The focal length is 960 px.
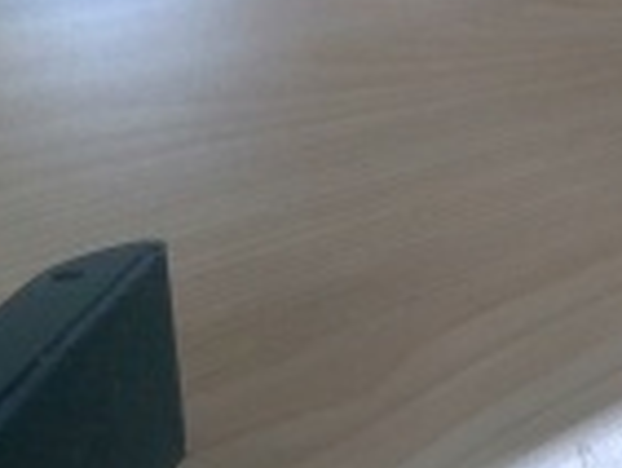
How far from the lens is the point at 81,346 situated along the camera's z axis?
0.271 feet

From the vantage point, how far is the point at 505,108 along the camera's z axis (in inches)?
10.92

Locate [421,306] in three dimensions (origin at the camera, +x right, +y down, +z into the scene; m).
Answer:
(0.027, 0.017, 0.227)

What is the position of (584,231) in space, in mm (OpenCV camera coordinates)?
(72, -1, 246)

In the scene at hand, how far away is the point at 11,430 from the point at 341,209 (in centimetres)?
17.8

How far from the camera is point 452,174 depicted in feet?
0.843

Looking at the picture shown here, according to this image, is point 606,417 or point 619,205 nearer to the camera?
point 606,417

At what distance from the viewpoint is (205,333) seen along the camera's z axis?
8.64 inches

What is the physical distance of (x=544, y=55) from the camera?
0.297 metres

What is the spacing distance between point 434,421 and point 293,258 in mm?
54

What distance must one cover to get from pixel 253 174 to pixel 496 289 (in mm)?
69

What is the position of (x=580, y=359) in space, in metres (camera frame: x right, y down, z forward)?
(0.063, 0.030, 0.219)

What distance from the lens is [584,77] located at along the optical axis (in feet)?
0.951

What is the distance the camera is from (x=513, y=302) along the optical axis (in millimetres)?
229

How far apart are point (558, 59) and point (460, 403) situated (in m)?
0.134

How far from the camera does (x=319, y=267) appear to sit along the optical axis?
0.767ft

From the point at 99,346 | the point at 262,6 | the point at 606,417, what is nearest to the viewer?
the point at 99,346

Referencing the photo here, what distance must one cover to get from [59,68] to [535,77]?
136 millimetres

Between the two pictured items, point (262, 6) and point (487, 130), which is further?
point (262, 6)

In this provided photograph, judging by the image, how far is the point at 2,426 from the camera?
0.072 meters

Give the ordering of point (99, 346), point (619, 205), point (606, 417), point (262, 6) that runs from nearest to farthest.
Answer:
1. point (99, 346)
2. point (606, 417)
3. point (619, 205)
4. point (262, 6)

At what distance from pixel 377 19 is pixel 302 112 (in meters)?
0.051

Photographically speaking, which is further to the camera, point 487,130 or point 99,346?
point 487,130
